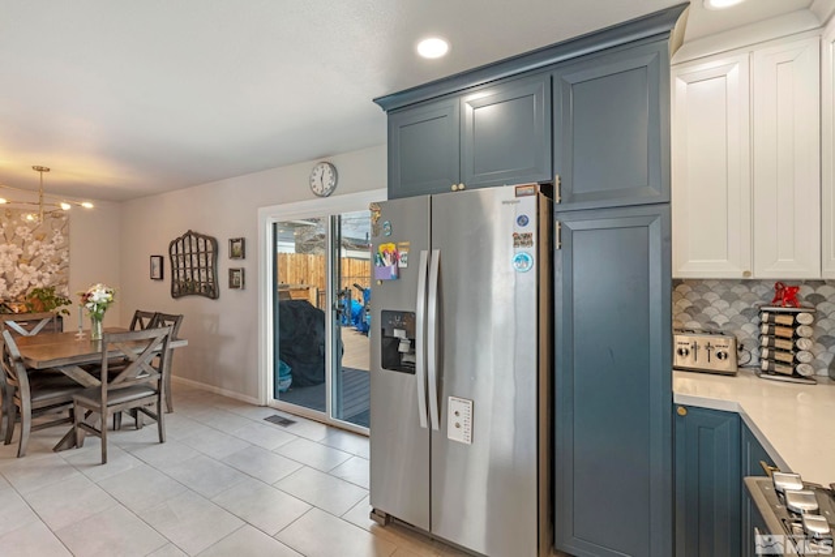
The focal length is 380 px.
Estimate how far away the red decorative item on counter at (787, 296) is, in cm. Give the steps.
Opposite edges: (771, 303), (800, 303)
True size ~ 13.9 cm
Size in pixels = 800 - 771 = 29 px
Depth = focal length * true size / size in pixels = 380 * 13.9 / 29 = 182.1 cm
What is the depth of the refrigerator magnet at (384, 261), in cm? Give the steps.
Opposite edges: (386, 242), (386, 280)
True size ~ 20.7 cm
Size in pixels = 280 - 242 = 38 px
Depth = focal length * true size / size in pixels = 380 * 20.7 / 38 = 207.0 cm
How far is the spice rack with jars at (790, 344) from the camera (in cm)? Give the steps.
Opposite edges: (787, 307), (787, 380)
True size ~ 34.2 cm
Size in pixels = 380 - 307 = 73 px
Depth = focal length * true size / size in pixels = 380 * 34.2 / 73 = 178.0 cm
